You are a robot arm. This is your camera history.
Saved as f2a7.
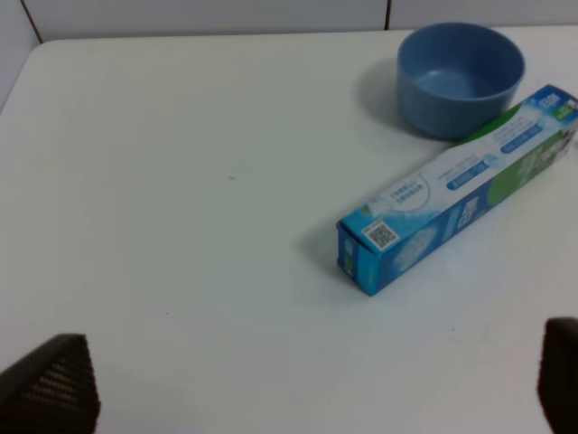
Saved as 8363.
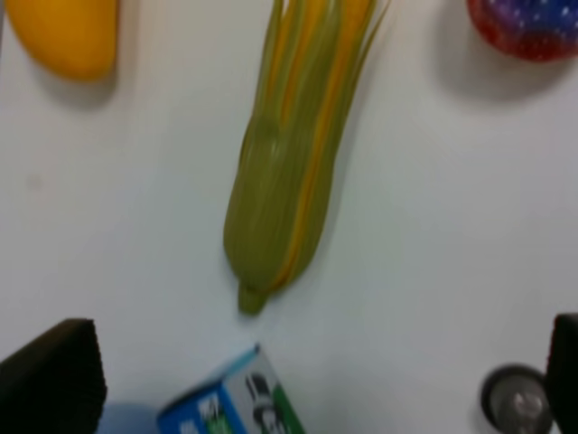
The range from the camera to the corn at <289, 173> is 245 mm.
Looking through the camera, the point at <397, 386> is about 269 mm away.
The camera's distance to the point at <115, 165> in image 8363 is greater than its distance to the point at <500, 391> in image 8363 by 64 mm.
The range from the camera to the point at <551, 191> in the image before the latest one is 477 mm.
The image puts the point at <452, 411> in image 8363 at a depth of 262 mm.
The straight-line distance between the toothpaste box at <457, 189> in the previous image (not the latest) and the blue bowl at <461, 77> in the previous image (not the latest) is 193 mm.
